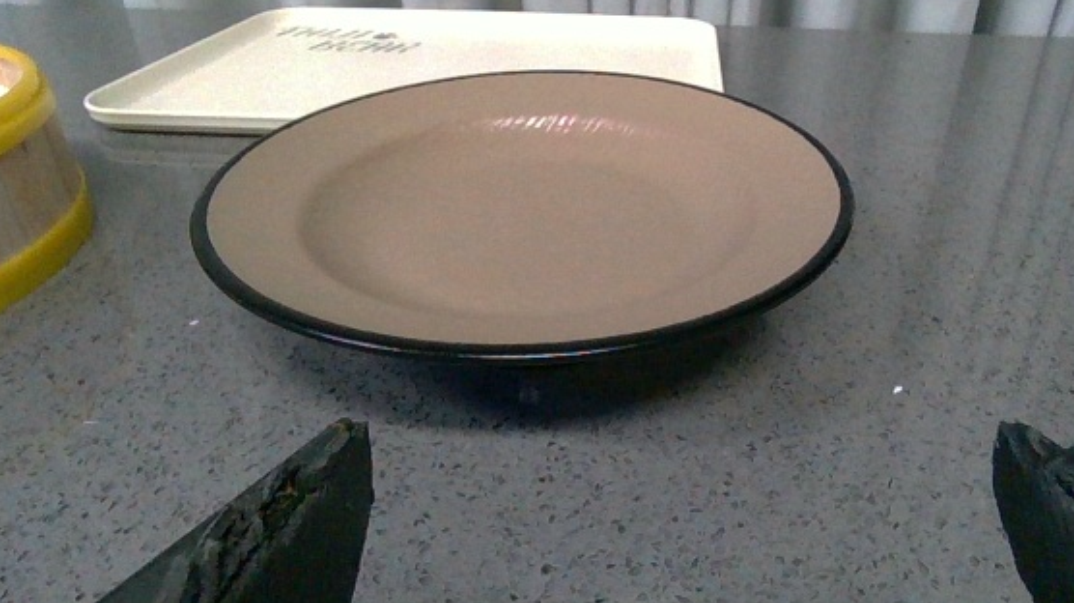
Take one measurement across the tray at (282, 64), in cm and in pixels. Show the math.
Physical size ≈ 42.8 cm
Opposite edges: (105, 86), (713, 29)
Size in pixels = sqrt((713 - 105)^2 + (86 - 29)^2) = 611 px
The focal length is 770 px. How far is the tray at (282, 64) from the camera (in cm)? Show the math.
Depth = focal length * physical size / size in pixels = 770 * 42.8 / 611 = 53.9 cm
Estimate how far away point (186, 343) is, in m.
0.269
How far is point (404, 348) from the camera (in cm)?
18.5
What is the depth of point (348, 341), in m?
0.188
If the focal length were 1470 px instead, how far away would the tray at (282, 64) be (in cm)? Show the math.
Depth = focal length * physical size / size in pixels = 1470 * 42.8 / 611 = 103.0 cm
